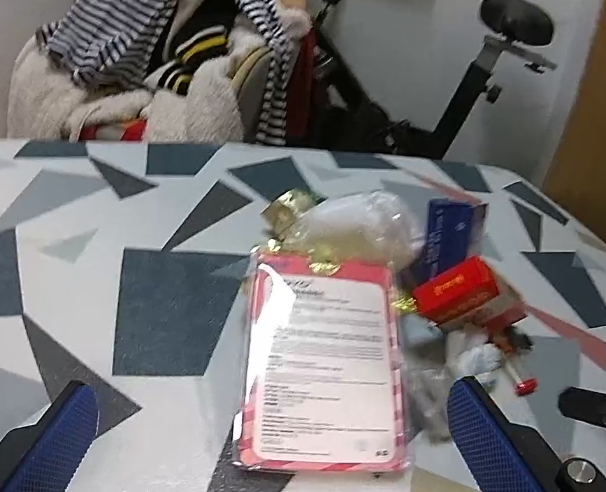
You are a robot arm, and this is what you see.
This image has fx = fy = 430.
Q1. Between the exercise bike at pixel (x=461, y=105) and the red box at pixel (x=464, y=293), what's the distance?
A: 35.8 in B: 24.5 in C: 16.7 in
A1. A

Q2. How far away does the red box at pixel (x=464, y=293) sit from the point where this was shot?
A: 7.7 in B: 11.0 in
A2. B

Q3. Which one's further back, the pink blister pack at pixel (x=324, y=367) or the blue box at pixel (x=446, y=230)?
A: the pink blister pack B: the blue box
A3. B

Q4. Along the viewing direction, how far away is the patterned table at pixel (x=48, y=297)?
A: 5.6 in B: 25.1 in C: 11.8 in
A4. C

